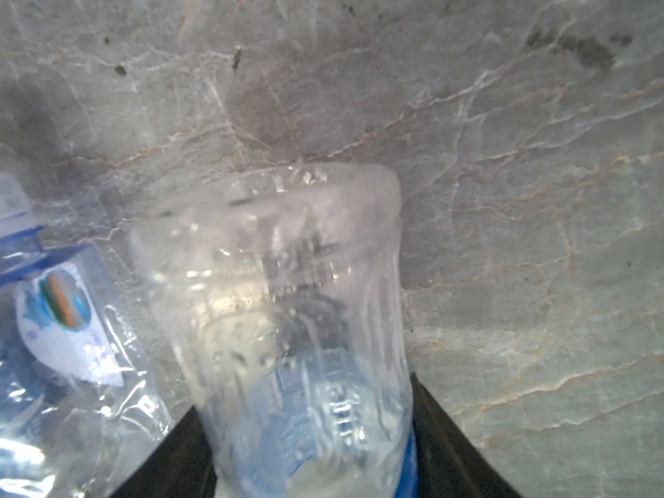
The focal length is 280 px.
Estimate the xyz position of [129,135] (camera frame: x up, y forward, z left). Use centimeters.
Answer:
(3.9, 9.7, 7.4)

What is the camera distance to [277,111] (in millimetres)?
93

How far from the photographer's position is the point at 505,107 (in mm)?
91

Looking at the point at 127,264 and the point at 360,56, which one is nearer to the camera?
the point at 360,56

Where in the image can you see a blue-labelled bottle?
(278, 301)

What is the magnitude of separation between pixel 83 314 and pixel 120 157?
0.236 ft

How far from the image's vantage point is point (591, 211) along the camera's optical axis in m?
0.102

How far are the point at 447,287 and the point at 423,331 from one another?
20 millimetres

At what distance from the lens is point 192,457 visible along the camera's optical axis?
0.068 meters

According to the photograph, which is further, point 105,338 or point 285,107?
point 105,338

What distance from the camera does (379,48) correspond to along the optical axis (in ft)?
0.284

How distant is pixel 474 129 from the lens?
3.69 inches

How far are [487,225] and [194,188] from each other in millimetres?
109

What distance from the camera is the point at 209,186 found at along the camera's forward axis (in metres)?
0.102

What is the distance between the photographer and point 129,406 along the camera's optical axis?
13.5 cm

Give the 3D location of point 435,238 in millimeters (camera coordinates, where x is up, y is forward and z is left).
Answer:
(4, 106, -38)

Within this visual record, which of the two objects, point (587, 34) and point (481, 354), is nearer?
point (587, 34)

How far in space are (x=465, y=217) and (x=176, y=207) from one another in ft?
0.353
